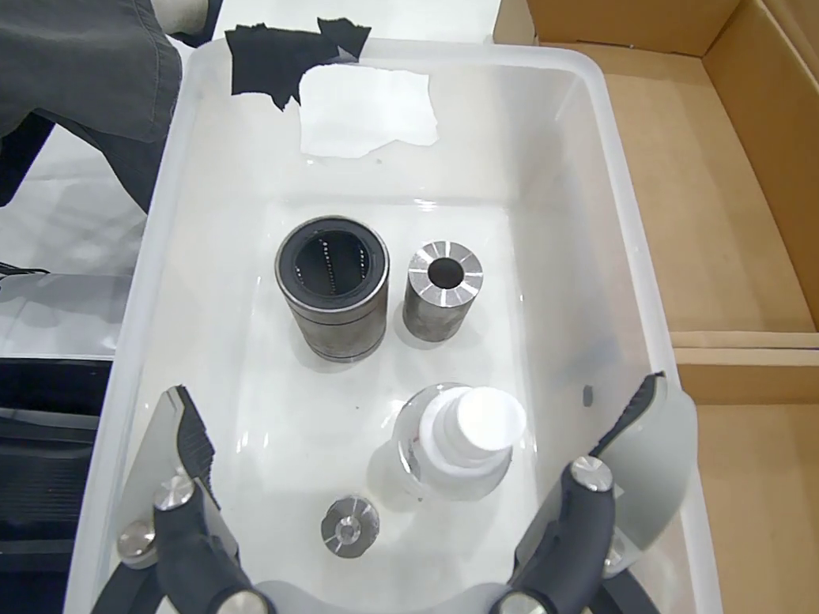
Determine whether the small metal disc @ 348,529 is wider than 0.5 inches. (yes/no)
Yes
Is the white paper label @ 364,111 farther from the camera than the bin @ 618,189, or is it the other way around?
The white paper label is farther.
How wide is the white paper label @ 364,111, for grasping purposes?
That'd be about 1.8 inches.
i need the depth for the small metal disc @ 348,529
6.1 inches.
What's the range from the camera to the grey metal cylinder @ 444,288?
Approximately 8.0 inches.
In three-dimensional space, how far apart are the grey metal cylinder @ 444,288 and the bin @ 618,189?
Somewhere around 3.6 inches.
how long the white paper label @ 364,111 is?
About 2.9 inches.
